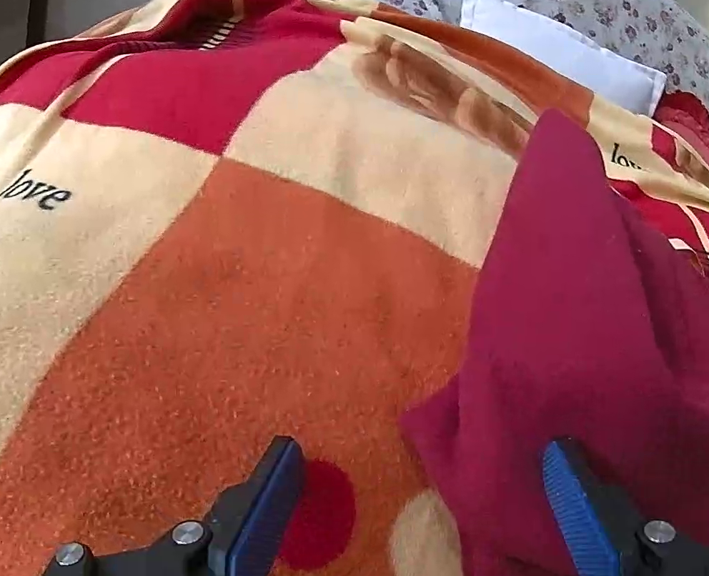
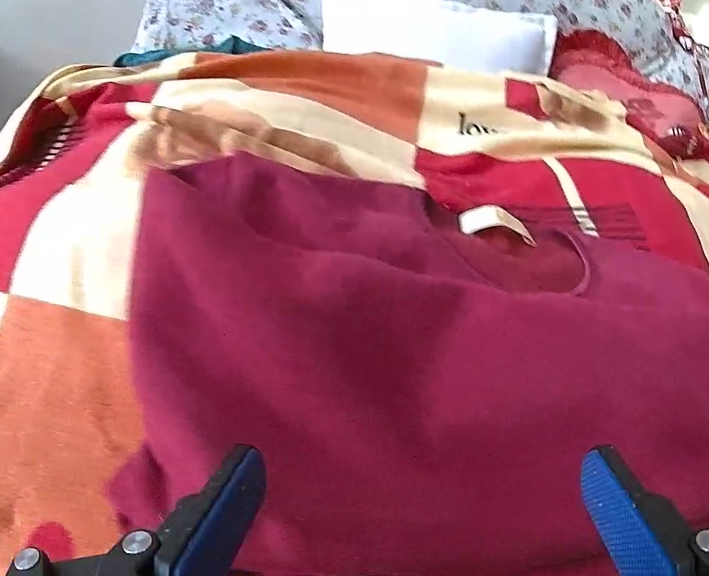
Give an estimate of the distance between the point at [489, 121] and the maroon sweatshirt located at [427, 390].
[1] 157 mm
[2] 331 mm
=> 2
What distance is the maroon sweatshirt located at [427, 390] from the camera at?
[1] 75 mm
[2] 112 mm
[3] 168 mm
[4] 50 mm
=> 3
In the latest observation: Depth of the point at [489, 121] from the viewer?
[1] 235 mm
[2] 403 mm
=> 2
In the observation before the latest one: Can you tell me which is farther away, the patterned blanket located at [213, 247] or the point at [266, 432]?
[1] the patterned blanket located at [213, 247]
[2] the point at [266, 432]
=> 1
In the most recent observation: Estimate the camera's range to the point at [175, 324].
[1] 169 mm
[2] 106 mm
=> 1
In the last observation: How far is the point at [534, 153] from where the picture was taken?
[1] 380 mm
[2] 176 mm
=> 1
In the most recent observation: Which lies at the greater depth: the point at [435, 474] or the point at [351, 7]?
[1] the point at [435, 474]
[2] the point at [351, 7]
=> 2
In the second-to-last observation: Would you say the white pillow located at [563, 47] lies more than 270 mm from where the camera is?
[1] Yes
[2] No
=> 1
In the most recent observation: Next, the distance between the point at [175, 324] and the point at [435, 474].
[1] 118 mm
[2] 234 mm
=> 1
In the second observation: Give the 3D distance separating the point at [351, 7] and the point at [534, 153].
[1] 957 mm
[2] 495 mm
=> 2
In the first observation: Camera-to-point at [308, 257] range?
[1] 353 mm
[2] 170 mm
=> 2
